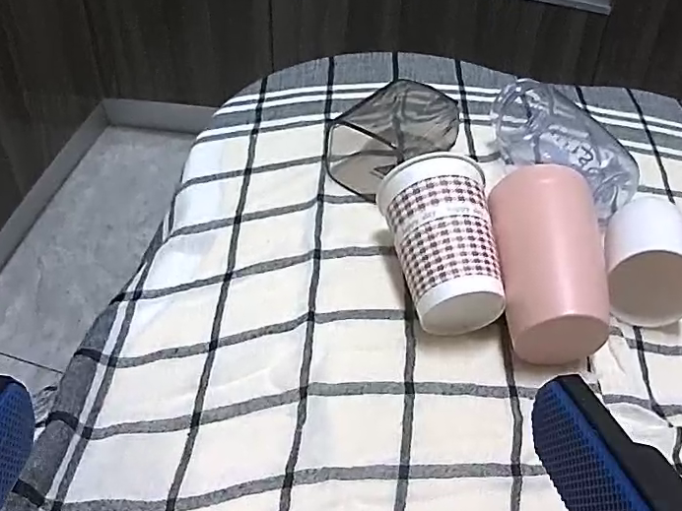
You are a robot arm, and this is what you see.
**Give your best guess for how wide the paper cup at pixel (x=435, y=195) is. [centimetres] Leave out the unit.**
5.7

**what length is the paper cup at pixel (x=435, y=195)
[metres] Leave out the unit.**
0.109

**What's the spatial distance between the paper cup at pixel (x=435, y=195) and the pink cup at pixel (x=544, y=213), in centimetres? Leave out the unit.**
6.8

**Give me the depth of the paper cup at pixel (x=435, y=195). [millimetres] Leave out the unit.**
351

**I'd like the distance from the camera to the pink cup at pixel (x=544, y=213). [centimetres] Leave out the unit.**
33.7

